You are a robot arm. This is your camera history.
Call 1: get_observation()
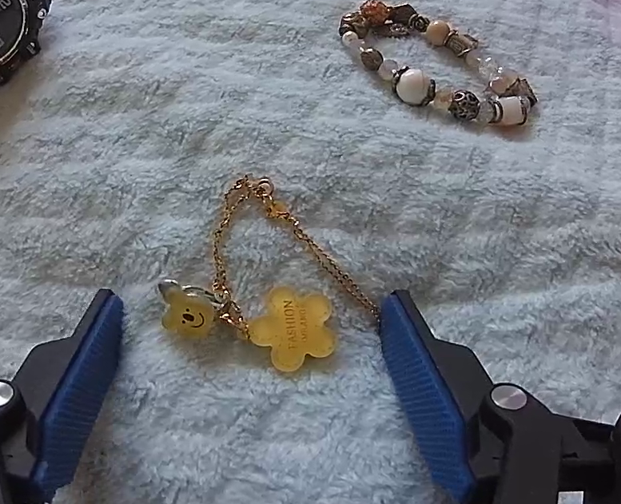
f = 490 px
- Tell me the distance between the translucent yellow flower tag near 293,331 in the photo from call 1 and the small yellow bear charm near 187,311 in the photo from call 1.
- 25 mm
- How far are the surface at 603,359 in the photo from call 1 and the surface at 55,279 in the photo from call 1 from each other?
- 146 mm
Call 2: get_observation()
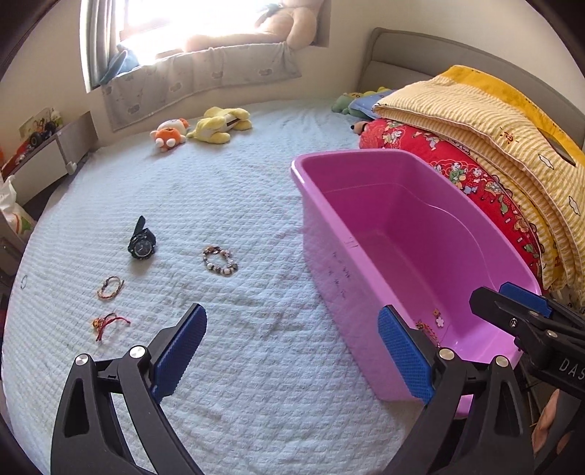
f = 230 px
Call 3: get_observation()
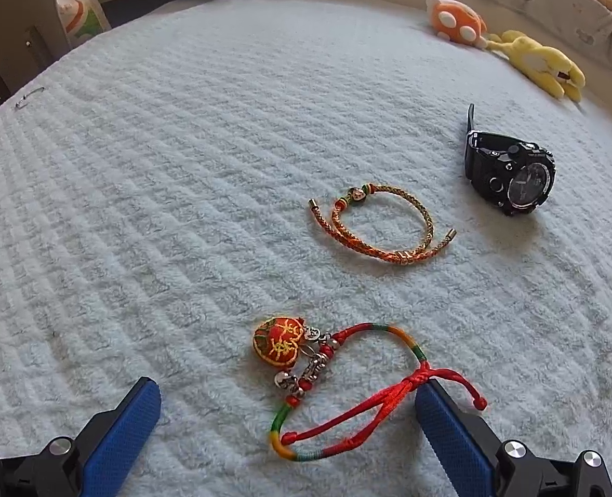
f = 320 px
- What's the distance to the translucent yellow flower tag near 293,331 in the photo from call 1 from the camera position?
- 113 mm
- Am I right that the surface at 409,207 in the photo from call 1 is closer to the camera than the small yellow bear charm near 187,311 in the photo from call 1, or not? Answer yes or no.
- no
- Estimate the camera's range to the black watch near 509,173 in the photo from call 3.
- 169 mm
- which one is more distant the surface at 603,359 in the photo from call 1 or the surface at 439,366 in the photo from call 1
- the surface at 603,359 in the photo from call 1
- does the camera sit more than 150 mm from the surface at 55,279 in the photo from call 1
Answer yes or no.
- no
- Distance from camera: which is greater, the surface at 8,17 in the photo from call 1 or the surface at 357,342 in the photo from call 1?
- the surface at 8,17 in the photo from call 1
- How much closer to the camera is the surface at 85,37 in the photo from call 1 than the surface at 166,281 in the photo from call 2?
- 204 mm
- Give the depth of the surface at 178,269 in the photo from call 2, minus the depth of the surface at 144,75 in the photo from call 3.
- 106 mm
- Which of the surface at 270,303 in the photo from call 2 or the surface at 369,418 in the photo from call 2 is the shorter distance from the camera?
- the surface at 369,418 in the photo from call 2
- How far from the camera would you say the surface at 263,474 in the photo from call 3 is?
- 89 mm
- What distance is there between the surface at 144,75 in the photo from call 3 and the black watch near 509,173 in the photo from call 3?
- 346 mm
